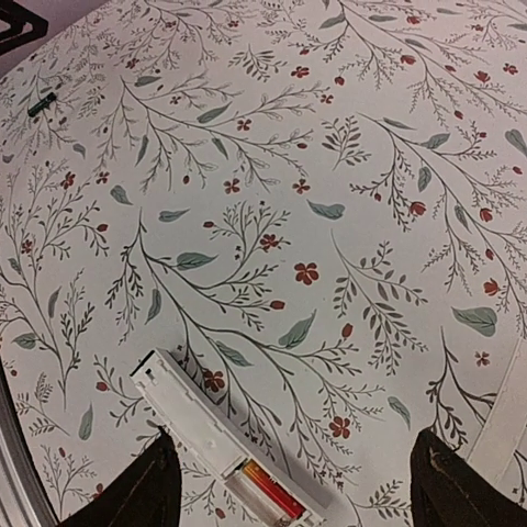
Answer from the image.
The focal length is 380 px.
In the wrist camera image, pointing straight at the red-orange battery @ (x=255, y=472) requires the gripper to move down.
